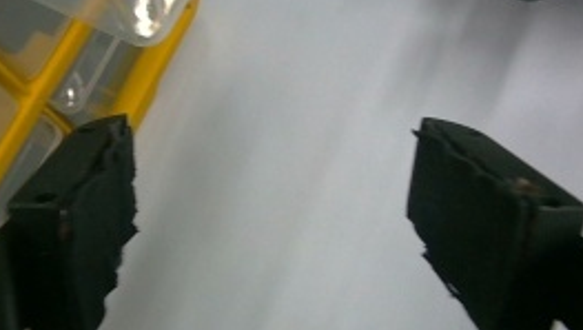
Prompt: Tell me if pixel (566,76) is nearer to the camera than 16cm.
Response: nope

Prompt: Tell me if pixel (484,202) is nearer to the camera than 4cm.
Response: nope

Prompt: Tell me if pixel (162,102) is nearer to the camera than 15cm.
Response: nope

Prompt: Tell me if pixel (29,246) is nearer to the camera than 20cm.
Response: yep

Prompt: Tell me if pixel (52,277) is nearer to the camera than 20cm.
Response: yep

Prompt: Tell me if pixel (577,140) is nearer to the camera than 70cm.
Response: yep

Prompt: how far away is pixel (211,269) from the camera in this shot
Response: 30.4cm

Prompt: If I drew a straight line from pixel (211,269) to pixel (484,202), how long would it be?
Response: 24.3cm

